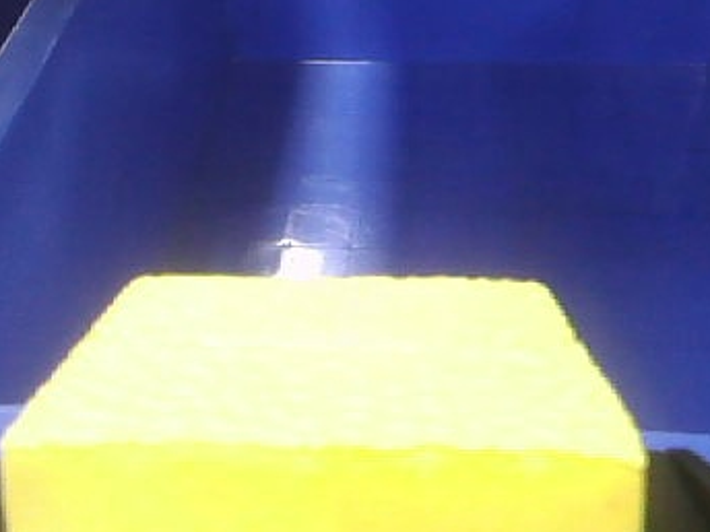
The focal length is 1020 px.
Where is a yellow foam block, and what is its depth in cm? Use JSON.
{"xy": [323, 518], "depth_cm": 7.6}
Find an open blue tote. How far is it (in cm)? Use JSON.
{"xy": [492, 198], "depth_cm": 54.8}
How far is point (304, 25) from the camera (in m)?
0.651
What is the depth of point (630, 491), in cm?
7.8
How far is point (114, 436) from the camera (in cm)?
7.6
